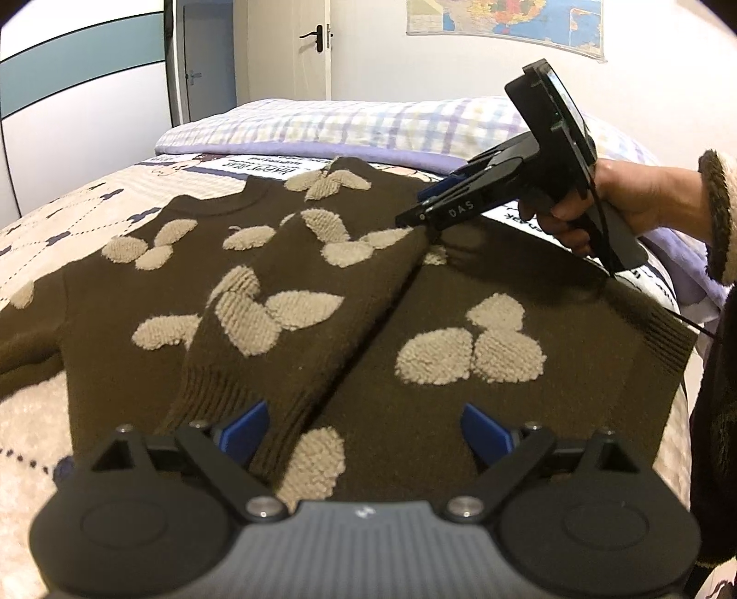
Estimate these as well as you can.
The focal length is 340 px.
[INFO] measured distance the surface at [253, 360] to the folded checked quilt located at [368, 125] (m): 0.540
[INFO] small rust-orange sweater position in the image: Not in view
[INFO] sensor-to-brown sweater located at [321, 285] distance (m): 0.226
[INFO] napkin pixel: Not visible
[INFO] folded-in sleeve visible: True
